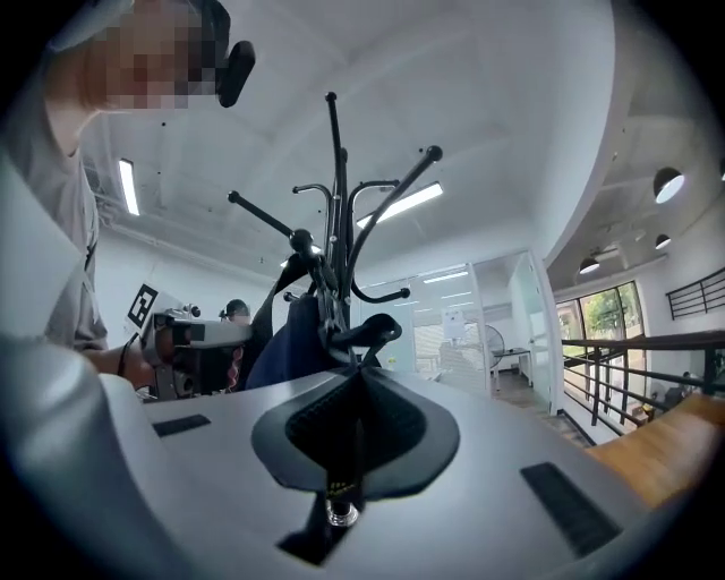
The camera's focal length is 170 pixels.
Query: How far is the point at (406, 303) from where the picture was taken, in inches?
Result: 114.5 in
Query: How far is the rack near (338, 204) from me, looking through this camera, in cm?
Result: 30.0 cm
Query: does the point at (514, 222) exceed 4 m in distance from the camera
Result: nope
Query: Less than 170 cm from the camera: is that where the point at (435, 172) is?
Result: nope
